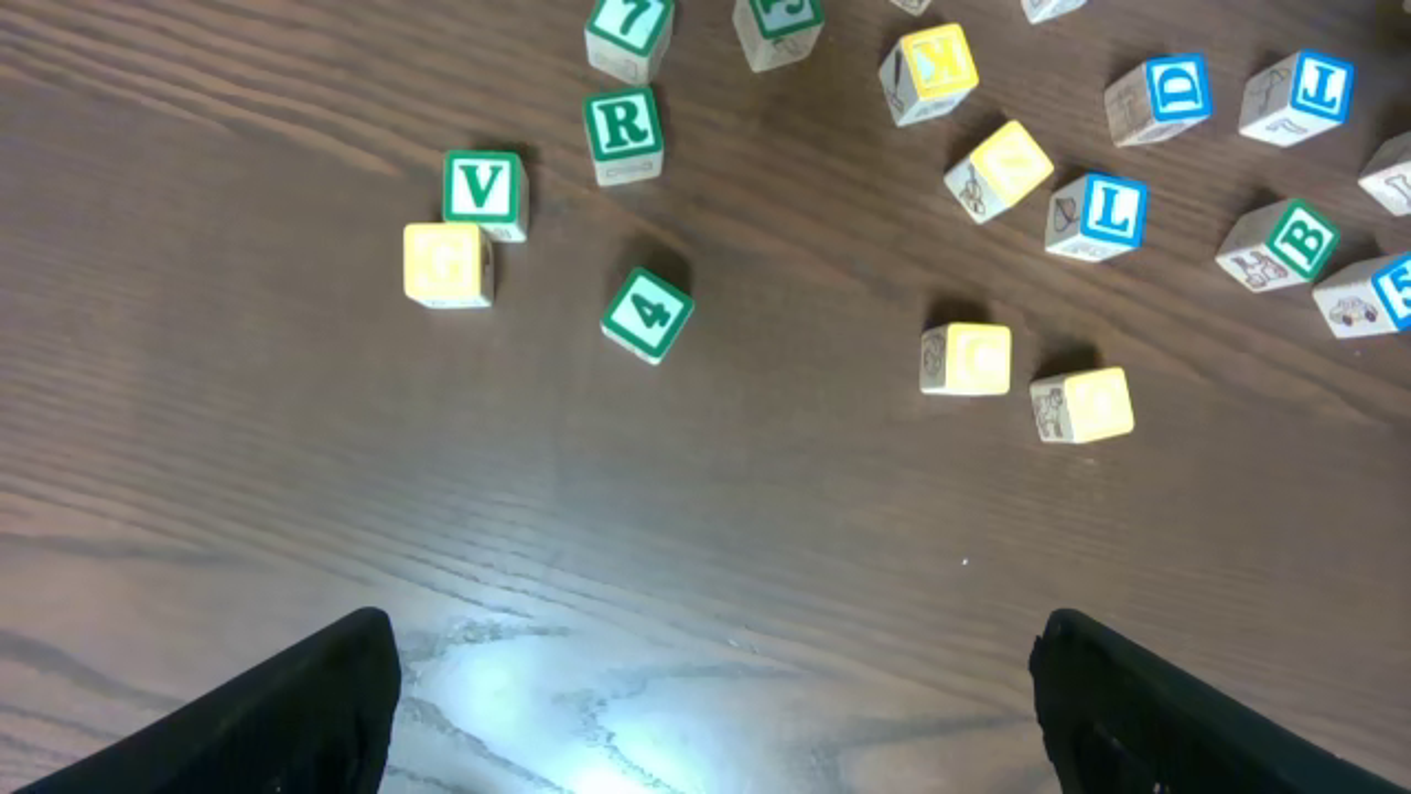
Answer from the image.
**How wide do my fingers need to spread to hold the green-lettered block seen at (644, 318)? Measure in millimetres.**
30 mm

